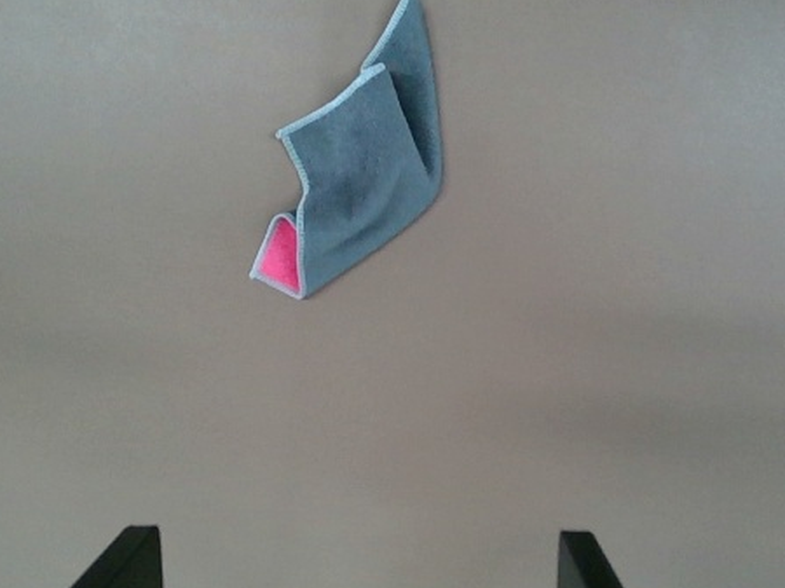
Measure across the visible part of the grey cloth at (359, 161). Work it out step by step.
Physical size: about 22.5 cm
Edge pixels: (259, 278), (433, 78)
Size in the image = sqrt((433 - 259)^2 + (278 - 78)^2) = 265 px
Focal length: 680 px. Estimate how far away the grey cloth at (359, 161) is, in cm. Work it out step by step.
Distance from the camera = focal length * physical size / size in the image = 680 * 22.5 / 265 = 57.7 cm
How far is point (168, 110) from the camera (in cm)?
56.1
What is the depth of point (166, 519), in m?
0.651
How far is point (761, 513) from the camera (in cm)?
63.6
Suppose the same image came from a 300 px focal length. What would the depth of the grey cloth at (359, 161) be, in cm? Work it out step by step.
Distance from the camera = focal length * physical size / size in the image = 300 * 22.5 / 265 = 25.5 cm
